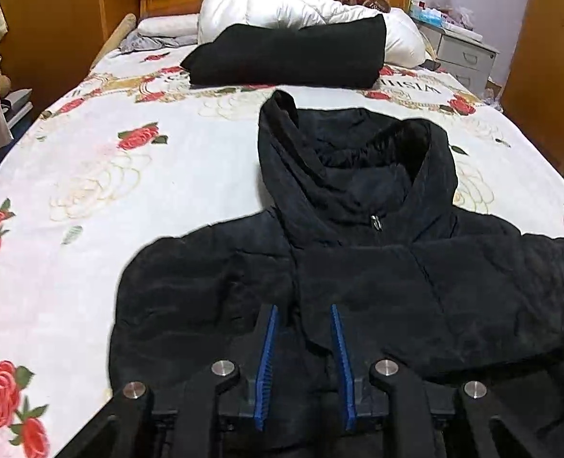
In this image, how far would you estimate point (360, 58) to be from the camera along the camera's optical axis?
2.194 ft

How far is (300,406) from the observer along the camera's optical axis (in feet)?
0.551

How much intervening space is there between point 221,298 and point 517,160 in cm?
71.1

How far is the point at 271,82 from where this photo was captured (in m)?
0.685

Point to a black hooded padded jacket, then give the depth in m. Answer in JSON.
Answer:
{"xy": [355, 289], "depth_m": 0.218}

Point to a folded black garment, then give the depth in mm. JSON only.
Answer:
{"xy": [292, 53], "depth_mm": 650}

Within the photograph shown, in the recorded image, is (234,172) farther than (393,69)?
No

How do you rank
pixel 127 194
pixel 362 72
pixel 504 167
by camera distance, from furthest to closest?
1. pixel 362 72
2. pixel 504 167
3. pixel 127 194

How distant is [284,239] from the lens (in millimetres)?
282

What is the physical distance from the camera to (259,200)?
15.04 inches

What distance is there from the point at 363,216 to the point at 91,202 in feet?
1.249

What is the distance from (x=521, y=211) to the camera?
39.5 cm

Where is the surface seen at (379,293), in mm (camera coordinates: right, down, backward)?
(74, 49, -213)

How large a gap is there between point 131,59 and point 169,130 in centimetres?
74.1

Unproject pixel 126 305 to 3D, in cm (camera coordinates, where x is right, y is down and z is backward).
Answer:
(-12.1, 5.8, -20.0)

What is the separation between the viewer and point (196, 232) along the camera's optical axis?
28.3 centimetres

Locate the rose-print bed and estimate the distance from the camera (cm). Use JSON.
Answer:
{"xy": [90, 173], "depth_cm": 42.8}

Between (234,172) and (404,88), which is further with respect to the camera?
(404,88)

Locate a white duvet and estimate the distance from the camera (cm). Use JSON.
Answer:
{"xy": [278, 5], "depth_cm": 78.5}

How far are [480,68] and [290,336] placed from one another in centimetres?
163.2

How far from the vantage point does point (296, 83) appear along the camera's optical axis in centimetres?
68.9
